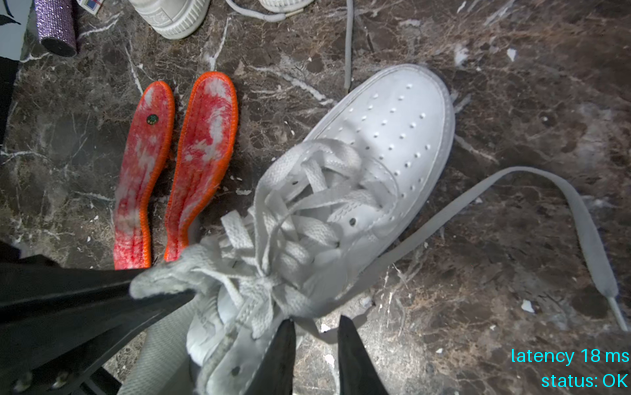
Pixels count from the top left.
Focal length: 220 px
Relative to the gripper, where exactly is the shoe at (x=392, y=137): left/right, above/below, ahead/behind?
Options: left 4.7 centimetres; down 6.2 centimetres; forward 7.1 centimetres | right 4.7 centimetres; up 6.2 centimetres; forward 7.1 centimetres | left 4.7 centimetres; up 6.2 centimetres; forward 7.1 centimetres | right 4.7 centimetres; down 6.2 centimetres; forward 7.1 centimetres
right 4.7 centimetres; up 6.2 centimetres; forward 7.1 centimetres
